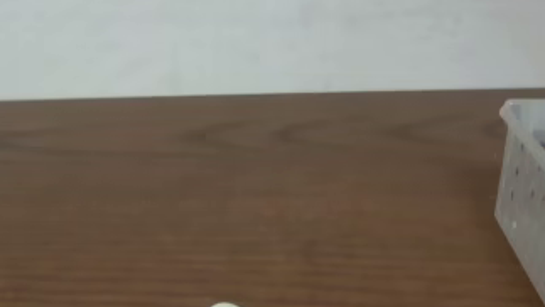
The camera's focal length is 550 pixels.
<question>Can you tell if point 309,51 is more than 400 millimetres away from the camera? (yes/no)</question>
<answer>Yes.</answer>
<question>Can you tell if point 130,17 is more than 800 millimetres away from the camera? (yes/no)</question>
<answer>No.</answer>
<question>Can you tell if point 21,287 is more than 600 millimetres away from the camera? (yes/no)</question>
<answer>No.</answer>
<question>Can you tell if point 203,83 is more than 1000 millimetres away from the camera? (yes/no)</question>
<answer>No.</answer>
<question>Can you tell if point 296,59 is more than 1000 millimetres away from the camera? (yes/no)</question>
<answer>No.</answer>
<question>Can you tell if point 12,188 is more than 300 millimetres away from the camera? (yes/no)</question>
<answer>Yes.</answer>
